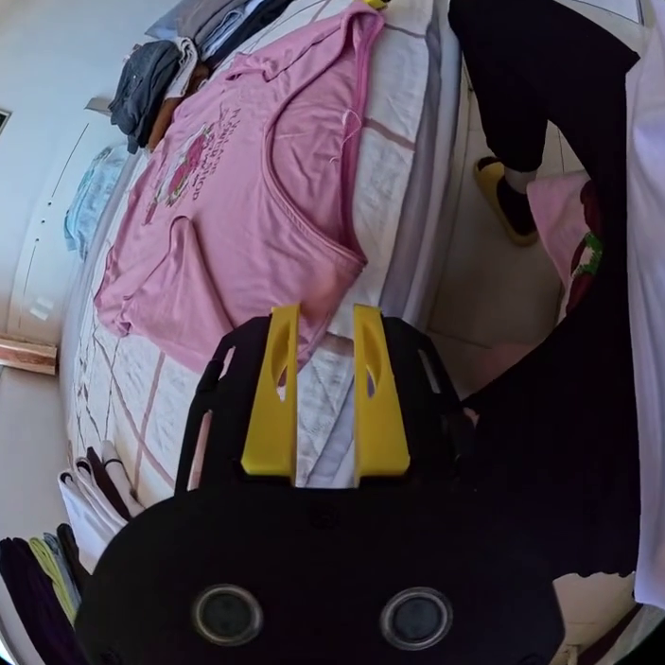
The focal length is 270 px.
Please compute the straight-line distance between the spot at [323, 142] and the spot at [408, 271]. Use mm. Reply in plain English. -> The spot at [408, 271] lies at a distance from the spot at [323, 142] of about 140 millimetres.
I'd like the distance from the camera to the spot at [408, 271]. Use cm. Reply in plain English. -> The range from the camera to the spot at [408, 271] is 23.9 centimetres.
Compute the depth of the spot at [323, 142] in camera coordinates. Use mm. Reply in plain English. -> The camera sees the spot at [323, 142] at a depth of 191 millimetres.
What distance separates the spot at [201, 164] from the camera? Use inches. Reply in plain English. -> The depth of the spot at [201, 164] is 11.3 inches.
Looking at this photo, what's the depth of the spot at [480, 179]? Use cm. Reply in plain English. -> From the lens, the spot at [480, 179] is about 64.7 centimetres away.
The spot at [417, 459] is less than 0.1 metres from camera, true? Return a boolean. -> True
